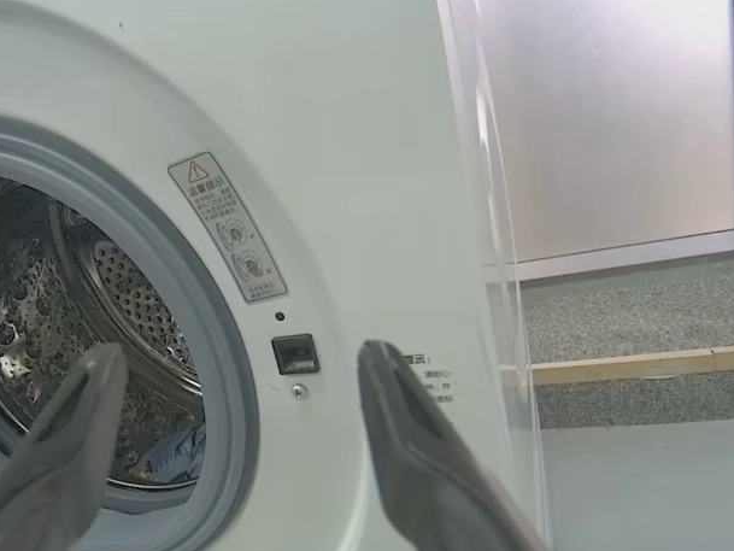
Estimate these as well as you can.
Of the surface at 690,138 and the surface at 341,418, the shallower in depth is the surface at 341,418.
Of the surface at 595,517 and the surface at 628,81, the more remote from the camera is the surface at 628,81.
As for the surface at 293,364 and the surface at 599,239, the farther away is the surface at 599,239.
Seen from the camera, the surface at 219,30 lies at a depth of 23.6 centimetres.
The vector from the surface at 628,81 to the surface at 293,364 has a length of 94.1 centimetres.
